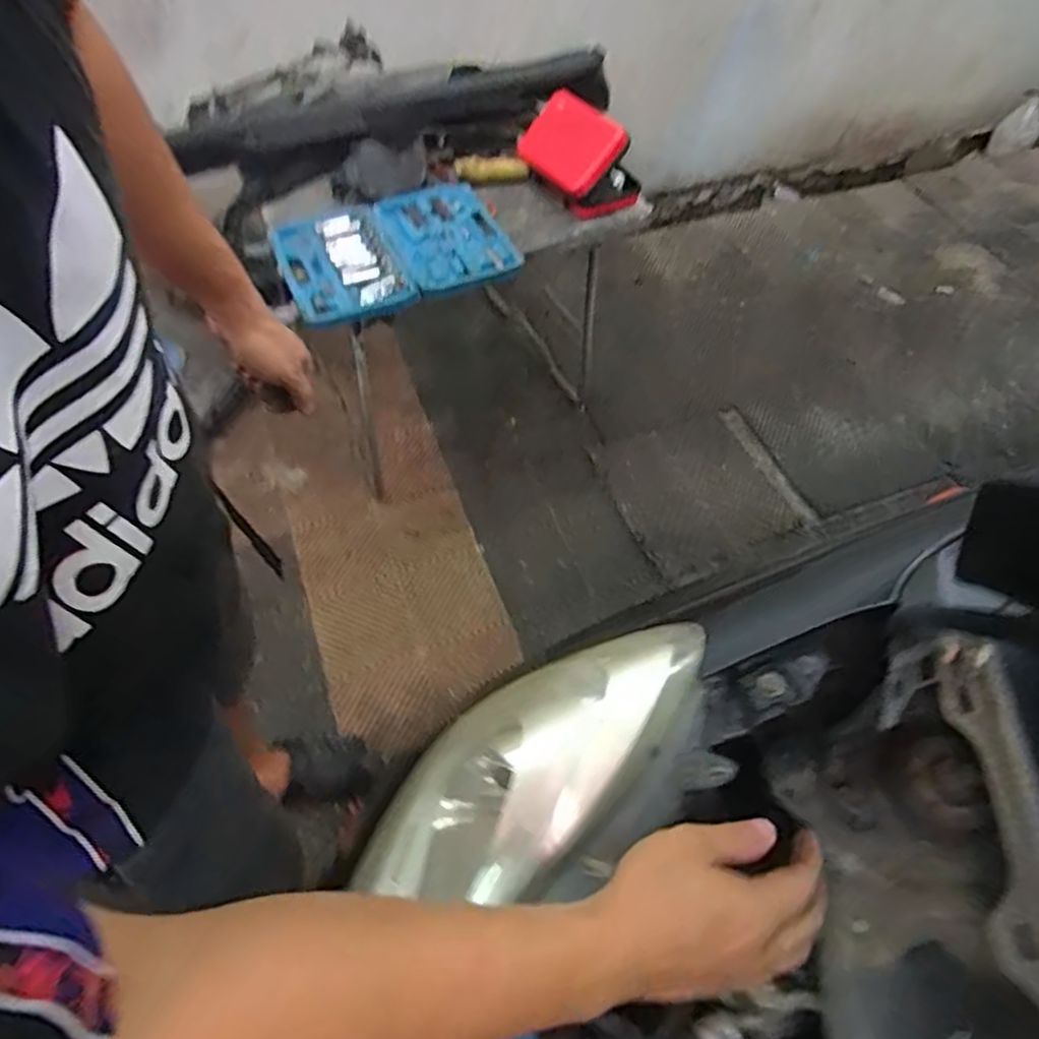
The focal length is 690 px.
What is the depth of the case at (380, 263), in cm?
122.0
